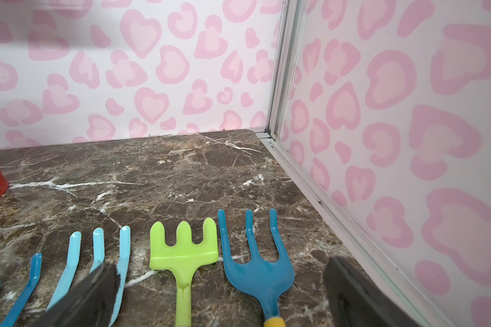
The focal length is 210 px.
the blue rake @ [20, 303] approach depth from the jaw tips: 0.048m
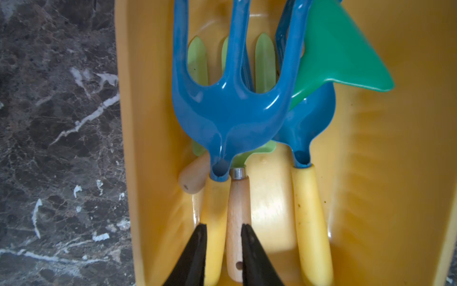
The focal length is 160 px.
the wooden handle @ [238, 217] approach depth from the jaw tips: 0.023m
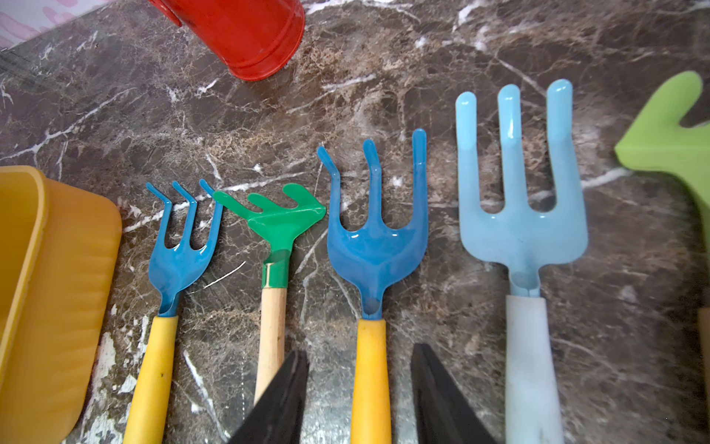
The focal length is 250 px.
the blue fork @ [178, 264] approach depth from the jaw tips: 0.120m
